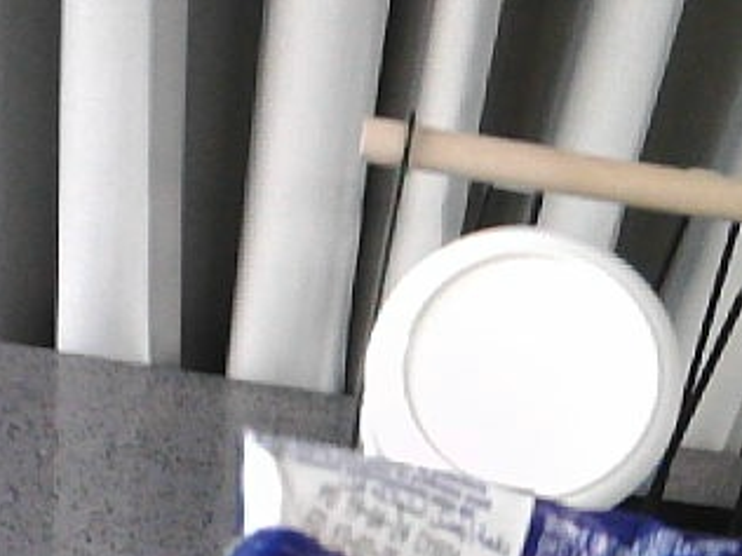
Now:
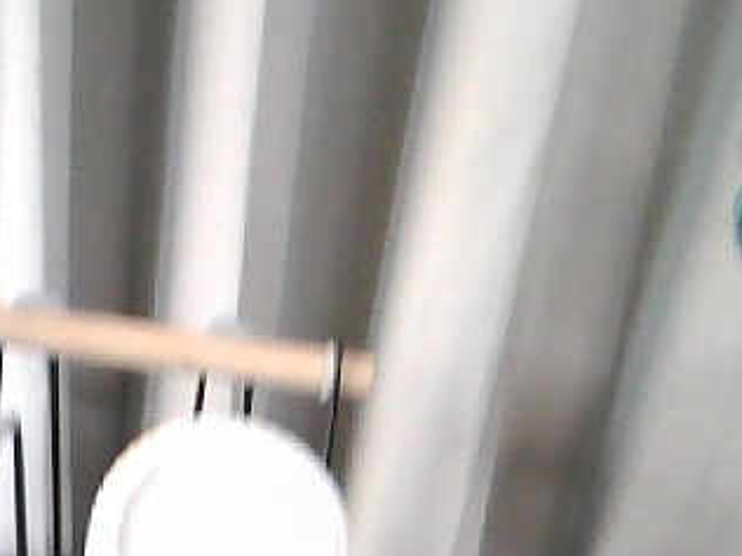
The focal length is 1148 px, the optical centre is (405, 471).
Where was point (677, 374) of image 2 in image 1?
out of view
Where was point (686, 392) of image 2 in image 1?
out of view
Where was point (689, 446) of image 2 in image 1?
out of view
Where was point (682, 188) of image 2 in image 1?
out of view
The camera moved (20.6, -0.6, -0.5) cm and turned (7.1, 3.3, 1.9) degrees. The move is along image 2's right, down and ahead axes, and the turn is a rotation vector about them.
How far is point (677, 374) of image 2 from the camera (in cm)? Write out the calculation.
Same point in image 1: out of view, so can't triangulate
Estimated depth ≈ 54.4 cm
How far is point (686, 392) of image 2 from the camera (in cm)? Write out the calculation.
Same point in image 1: out of view, so can't triangulate
Estimated depth ≈ 54.6 cm
